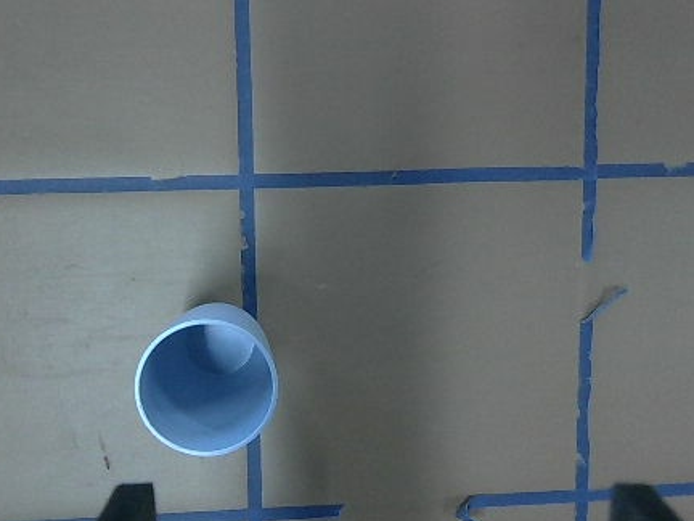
Q1. How far off is the spot at (148, 68) from whoever took this picture? Round it.
A1. around 48 cm

Q2. Is the spot at (193, 168) more than 110 cm from where the picture was taken?
A2. no

Q3. Judging from the image, how far is the spot at (352, 298) from the cup located at (206, 388)? Round it.
A3. around 12 cm

Q4. What's the as-the-crow-flies distance from the spot at (148, 68) to the spot at (298, 388)? Round it.
A4. around 24 cm

Q5. So is the cup located at (206, 388) further from the camera than 40 cm, would you say?
A5. yes

